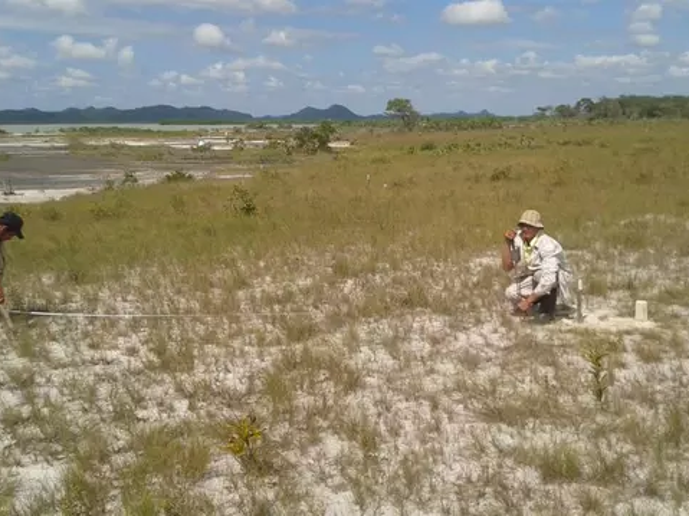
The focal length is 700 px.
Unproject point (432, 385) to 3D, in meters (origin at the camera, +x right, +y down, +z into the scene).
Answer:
(0.69, 1.01, 5.53)

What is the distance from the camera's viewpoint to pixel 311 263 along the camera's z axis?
986cm

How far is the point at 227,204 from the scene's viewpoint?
50.5ft

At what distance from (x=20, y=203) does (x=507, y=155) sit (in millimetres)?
16916

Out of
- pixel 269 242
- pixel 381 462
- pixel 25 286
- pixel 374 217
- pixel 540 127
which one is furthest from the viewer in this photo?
pixel 540 127

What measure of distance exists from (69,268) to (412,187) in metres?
10.1

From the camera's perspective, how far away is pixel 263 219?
1330cm

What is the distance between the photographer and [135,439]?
15.0 ft

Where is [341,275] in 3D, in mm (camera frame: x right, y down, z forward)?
(-38, 224, 9125)

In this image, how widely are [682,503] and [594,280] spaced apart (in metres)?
4.74

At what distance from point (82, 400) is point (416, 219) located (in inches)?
330

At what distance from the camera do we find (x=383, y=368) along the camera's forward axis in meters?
5.89

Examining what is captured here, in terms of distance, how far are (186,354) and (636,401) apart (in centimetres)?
366

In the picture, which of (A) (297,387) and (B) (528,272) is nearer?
(A) (297,387)

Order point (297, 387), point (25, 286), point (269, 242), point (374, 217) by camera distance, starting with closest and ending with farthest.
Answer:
point (297, 387) → point (25, 286) → point (269, 242) → point (374, 217)

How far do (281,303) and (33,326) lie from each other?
259 cm

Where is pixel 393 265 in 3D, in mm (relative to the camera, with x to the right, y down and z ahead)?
(656, 96, 9446)

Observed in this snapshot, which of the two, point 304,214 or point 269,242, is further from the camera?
point 304,214

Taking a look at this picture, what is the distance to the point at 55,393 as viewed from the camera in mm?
5514

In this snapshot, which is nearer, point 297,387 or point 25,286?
point 297,387

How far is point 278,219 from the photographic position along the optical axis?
13.3m

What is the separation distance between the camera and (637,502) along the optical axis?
12.5 ft

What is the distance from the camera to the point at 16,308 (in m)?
7.79
